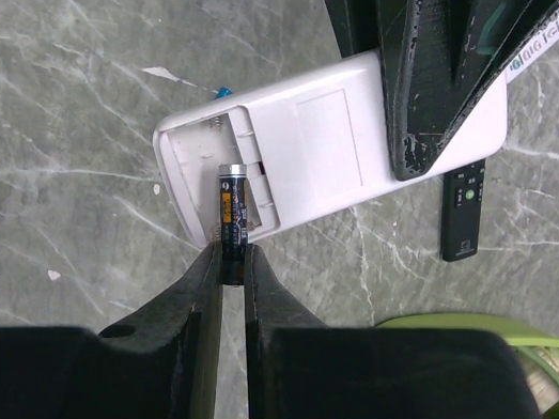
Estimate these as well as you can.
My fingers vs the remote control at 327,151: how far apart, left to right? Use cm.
3.4 cm to the right
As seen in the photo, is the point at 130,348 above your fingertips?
No
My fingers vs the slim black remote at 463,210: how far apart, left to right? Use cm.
21.1 cm to the right
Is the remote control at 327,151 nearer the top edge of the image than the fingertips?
Yes
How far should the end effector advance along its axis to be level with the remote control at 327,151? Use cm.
About 3.0 cm
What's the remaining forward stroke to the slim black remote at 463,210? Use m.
About 0.173 m
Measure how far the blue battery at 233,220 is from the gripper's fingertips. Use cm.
About 1.5 cm
